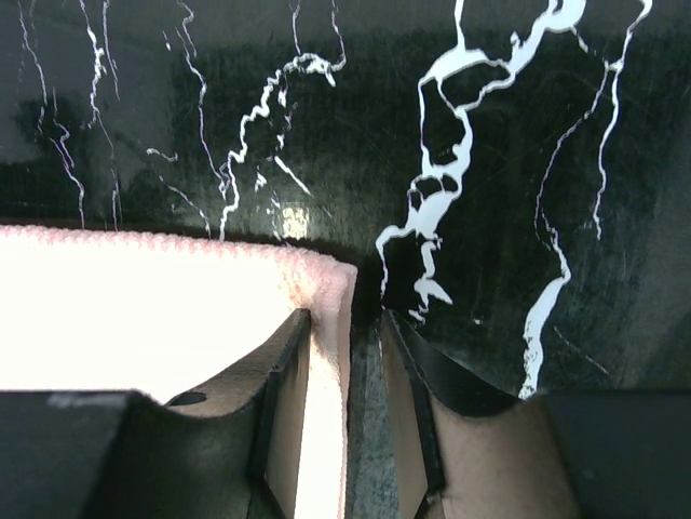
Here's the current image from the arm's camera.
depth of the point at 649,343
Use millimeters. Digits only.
133

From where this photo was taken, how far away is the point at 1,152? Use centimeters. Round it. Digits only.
18

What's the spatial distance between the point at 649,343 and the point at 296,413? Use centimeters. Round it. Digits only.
11

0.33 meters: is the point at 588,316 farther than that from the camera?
No.

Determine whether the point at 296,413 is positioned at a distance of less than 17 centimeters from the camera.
Yes.

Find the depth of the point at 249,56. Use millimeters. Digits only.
140

